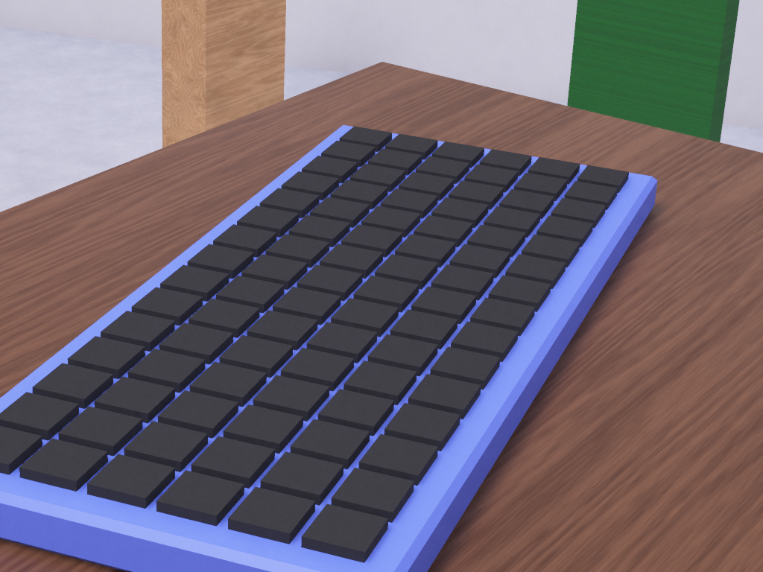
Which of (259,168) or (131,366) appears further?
(259,168)

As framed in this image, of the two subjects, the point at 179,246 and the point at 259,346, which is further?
the point at 179,246

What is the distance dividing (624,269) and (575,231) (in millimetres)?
27

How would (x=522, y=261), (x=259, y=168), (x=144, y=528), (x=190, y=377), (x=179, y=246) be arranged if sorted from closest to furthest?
(x=144, y=528) < (x=190, y=377) < (x=522, y=261) < (x=179, y=246) < (x=259, y=168)

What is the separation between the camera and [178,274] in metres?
0.530

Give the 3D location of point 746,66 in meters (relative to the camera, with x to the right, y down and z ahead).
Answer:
(0.781, -0.470, 3.613)

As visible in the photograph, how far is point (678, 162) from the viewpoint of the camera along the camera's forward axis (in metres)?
0.698

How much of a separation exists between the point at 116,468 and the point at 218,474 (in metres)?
0.025

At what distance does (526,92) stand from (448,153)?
3171 mm

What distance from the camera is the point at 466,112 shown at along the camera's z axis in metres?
0.744

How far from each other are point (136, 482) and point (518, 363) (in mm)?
128

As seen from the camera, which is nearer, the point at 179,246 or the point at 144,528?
the point at 144,528

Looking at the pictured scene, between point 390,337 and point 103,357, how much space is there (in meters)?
0.084

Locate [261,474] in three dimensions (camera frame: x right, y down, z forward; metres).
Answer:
(-0.031, 0.048, 0.428)

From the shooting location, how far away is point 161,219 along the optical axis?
2.019 feet

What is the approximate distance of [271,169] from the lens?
668mm

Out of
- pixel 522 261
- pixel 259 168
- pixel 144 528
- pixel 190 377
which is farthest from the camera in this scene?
pixel 259 168

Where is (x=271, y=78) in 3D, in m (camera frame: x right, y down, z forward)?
(-0.186, -0.350, 2.848)

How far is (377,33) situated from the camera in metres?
3.828

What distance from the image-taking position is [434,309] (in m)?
0.516

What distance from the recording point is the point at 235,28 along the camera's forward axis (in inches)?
107.35

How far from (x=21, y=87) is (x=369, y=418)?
10.989 ft

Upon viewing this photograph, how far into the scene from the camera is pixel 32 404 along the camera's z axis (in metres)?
0.449
